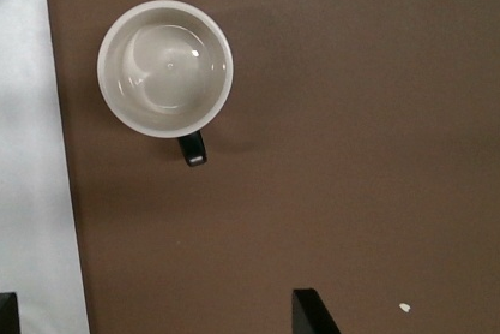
Operator: Going by the picture, should the cup be shifted left or right to make it less off-centre?
(A) left (B) right
Robot: (B) right
Operator: If the image were flipped top to bottom before planning, on which side, right or left, would the cup appear?
(A) left (B) right
Robot: (A) left
Operator: Cutting away the image from the bottom up, is the cup gone before the black handle?
(A) yes (B) no
Robot: (B) no
